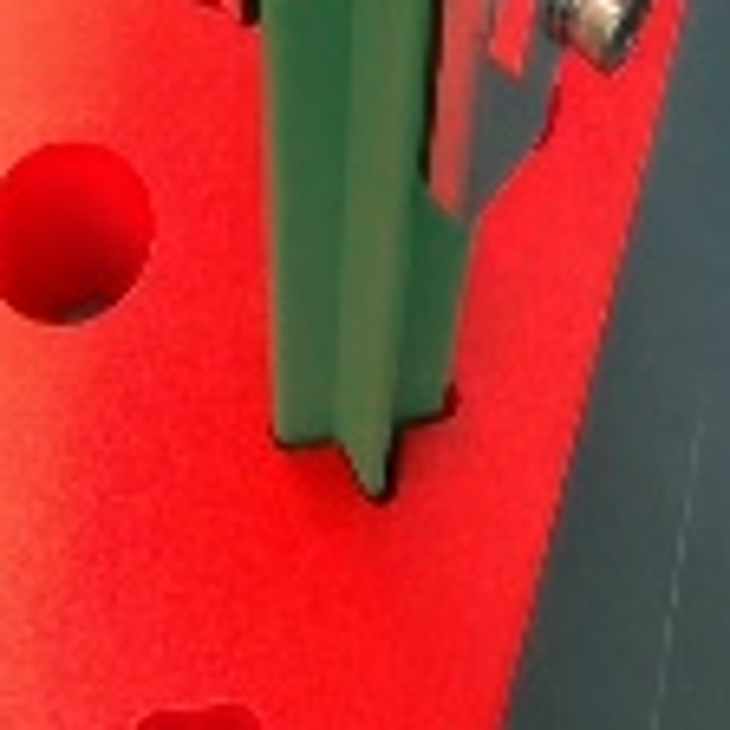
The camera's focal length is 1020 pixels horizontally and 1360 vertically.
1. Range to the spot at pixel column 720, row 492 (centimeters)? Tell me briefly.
Depth: 26.1 centimetres.
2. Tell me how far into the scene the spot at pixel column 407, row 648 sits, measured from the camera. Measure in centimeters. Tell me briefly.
Estimated at 18.4 centimetres.
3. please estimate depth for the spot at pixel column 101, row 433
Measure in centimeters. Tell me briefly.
Estimated at 19.1 centimetres.
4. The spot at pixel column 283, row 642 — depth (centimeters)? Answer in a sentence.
Its depth is about 18.2 centimetres.
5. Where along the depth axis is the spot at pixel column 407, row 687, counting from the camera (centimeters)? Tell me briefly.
Roughly 18.1 centimetres.
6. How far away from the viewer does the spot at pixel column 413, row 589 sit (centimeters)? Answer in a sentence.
The depth is 18.8 centimetres.
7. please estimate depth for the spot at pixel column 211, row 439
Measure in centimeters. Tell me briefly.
19.4 centimetres from the camera.
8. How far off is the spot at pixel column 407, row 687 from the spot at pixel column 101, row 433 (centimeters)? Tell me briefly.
approx 6.6 centimetres
